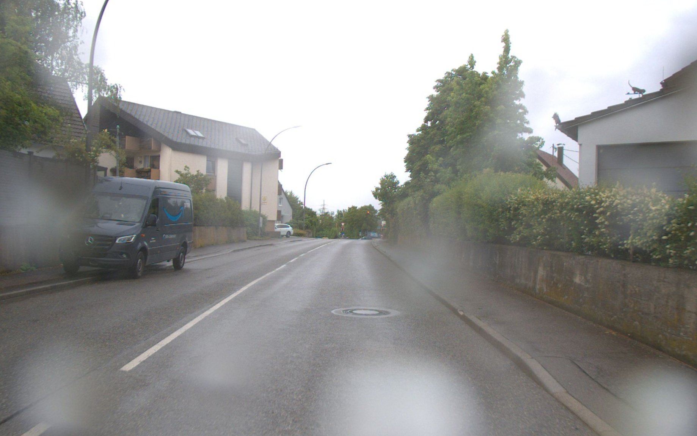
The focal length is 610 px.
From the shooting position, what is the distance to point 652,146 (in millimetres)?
12701

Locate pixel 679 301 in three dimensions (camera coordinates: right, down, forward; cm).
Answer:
(366, 88, 675)

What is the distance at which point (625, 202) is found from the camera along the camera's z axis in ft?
26.9

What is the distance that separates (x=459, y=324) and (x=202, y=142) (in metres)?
50.9

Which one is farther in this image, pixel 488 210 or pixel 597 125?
pixel 488 210

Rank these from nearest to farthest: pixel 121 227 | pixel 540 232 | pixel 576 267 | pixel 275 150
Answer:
pixel 576 267 < pixel 540 232 < pixel 121 227 < pixel 275 150

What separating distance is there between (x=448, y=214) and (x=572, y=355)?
13.9 meters

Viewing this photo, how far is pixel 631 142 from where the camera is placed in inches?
508

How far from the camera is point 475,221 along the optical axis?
1646cm

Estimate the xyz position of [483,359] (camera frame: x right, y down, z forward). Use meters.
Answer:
(1.50, 1.50, 6.80)

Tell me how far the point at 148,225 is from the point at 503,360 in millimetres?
12147

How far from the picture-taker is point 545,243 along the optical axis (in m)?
11.6

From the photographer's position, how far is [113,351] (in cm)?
709

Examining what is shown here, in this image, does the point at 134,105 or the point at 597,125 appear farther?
the point at 134,105

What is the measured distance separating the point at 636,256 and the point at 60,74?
26.7 m

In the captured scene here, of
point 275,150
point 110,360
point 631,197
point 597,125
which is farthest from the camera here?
point 275,150

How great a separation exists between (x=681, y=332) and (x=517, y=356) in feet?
5.81

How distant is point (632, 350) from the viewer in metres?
6.84

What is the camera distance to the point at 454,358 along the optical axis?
6828mm

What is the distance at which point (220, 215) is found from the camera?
37.1 metres

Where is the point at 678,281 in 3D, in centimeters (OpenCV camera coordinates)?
(369, 67, 683)

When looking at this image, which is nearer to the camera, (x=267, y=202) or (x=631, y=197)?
(x=631, y=197)

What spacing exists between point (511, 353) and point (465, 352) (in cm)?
53
